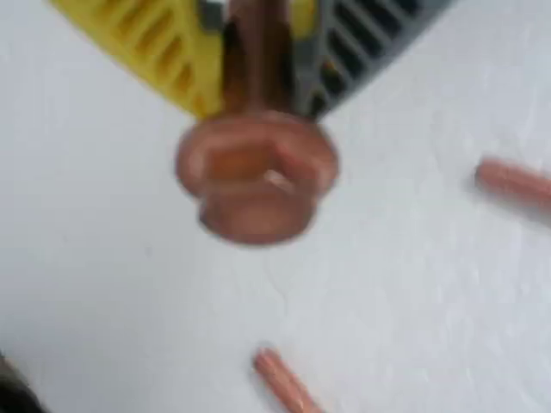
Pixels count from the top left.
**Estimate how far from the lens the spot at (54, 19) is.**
9.0 inches

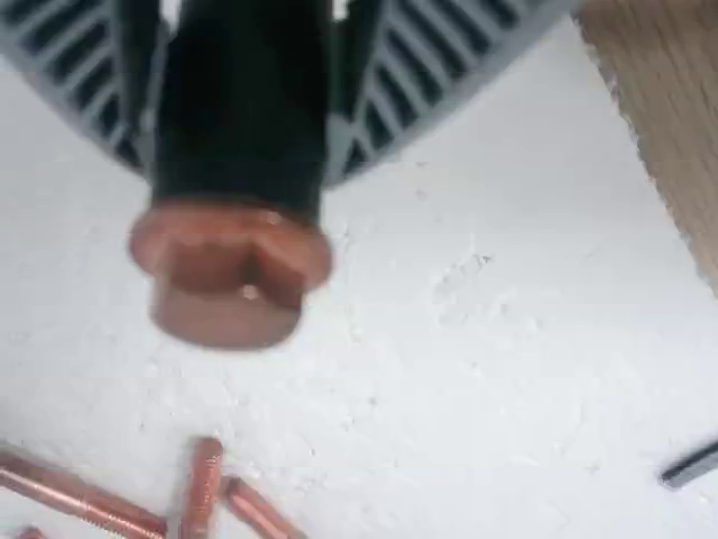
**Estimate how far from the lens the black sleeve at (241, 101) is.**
4.0 inches

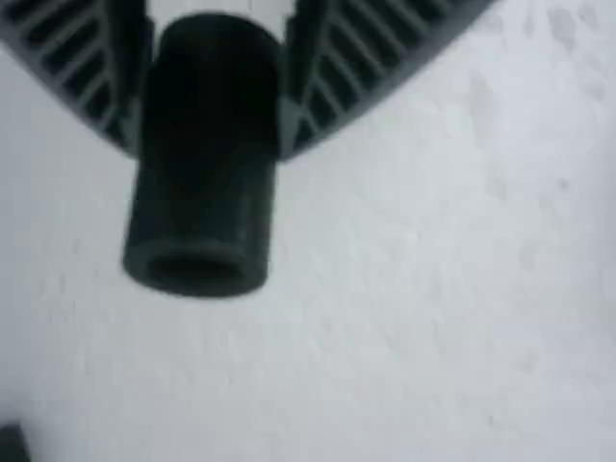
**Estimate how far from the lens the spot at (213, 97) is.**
3.3 inches

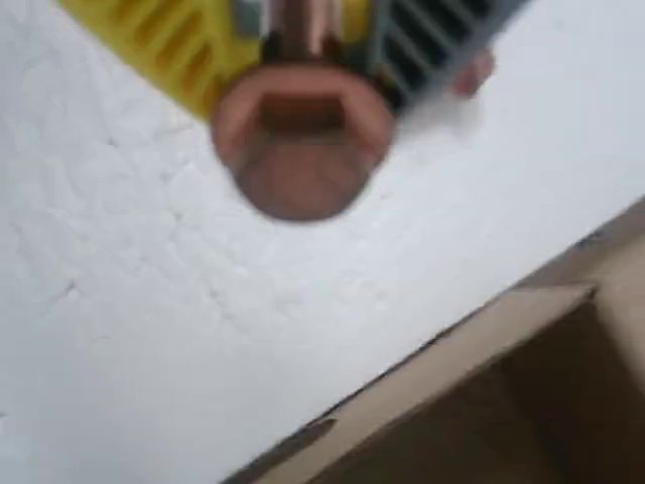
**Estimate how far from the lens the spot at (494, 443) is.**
9.1 inches

